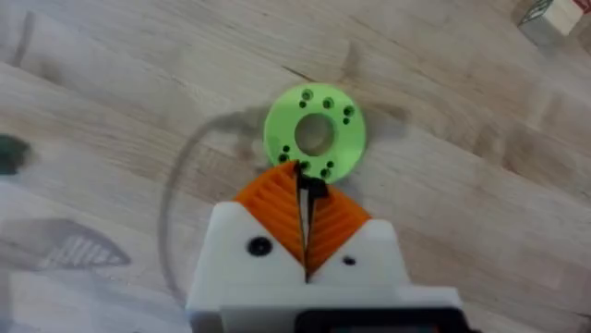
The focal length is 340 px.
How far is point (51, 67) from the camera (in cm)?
27.0
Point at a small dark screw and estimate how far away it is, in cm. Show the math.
Position in the image: (259, 246)
Opposite edges: (247, 246), (271, 246)
Size in pixels = 271 - 247 = 24 px
Real size: about 1.0 cm
Distance from the camera = focal length * real size / size in pixels = 340 * 1.0 / 24 = 14.2 cm
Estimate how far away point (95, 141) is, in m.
0.279
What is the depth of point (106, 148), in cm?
28.1
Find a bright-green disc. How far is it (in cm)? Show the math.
Position in the image: (317, 100)
Opposite edges: (268, 113), (365, 146)
Size in pixels = sqrt((365 - 268)^2 + (146 - 113)^2) = 102 px
Real size: about 8.6 cm
Distance from the camera = focal length * real size / size in pixels = 340 * 8.6 / 102 = 28.7 cm
